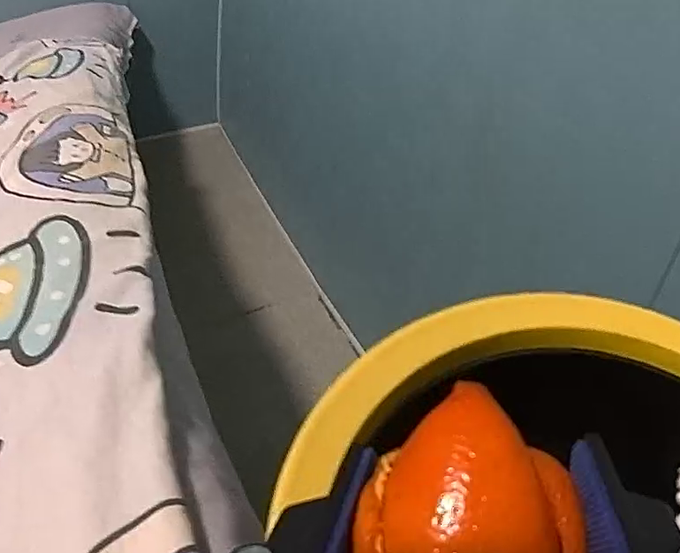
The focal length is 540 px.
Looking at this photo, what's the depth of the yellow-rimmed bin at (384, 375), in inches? 8.4
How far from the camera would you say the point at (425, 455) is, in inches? 3.6
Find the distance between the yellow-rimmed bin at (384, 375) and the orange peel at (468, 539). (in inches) 5.3
